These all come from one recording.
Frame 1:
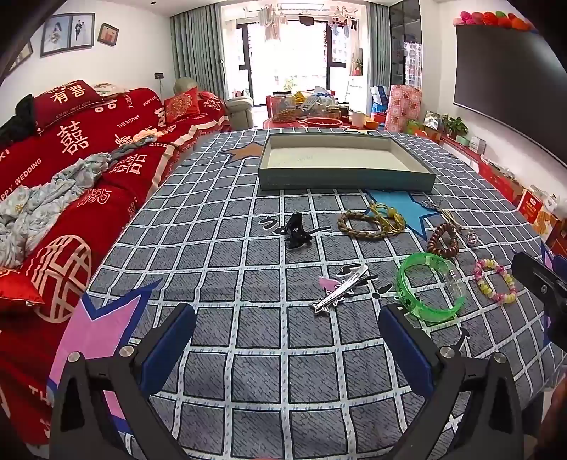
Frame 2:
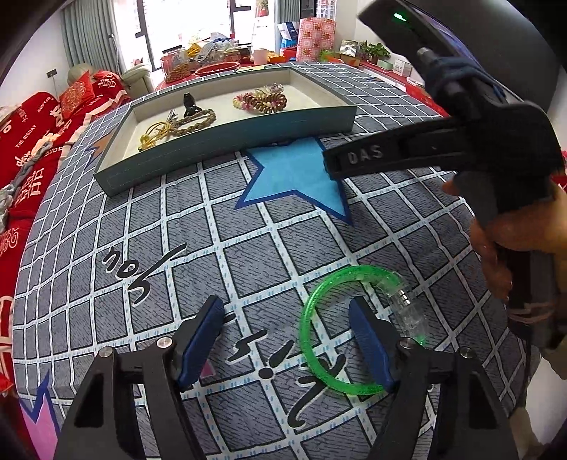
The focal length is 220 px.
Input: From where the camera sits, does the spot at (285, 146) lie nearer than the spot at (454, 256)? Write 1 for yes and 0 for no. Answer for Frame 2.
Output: 0
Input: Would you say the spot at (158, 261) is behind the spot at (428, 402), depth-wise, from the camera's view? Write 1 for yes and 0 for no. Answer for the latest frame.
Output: 1
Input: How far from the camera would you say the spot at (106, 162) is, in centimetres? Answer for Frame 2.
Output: 17
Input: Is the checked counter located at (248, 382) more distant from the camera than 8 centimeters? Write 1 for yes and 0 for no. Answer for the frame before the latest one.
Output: 1
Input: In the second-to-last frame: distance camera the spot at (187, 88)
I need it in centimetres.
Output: 199
